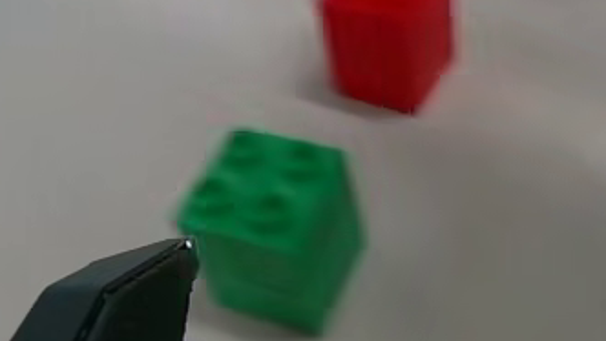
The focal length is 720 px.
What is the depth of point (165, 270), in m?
0.091
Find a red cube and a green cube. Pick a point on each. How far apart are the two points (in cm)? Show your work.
Red cube: at (387, 24), depth ~ 20.0 cm
Green cube: at (274, 219), depth ~ 15.5 cm
Difference across the image ~ 6.0 cm
Depth difference = 20.0 - 15.5 = 4.5 cm
Straight-line distance = sqrt(difference across the image**2 + depth difference**2) = sqrt(6.0**2 + 4.5**2) = 7.5 cm
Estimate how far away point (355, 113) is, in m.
0.219
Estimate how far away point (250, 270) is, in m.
0.162
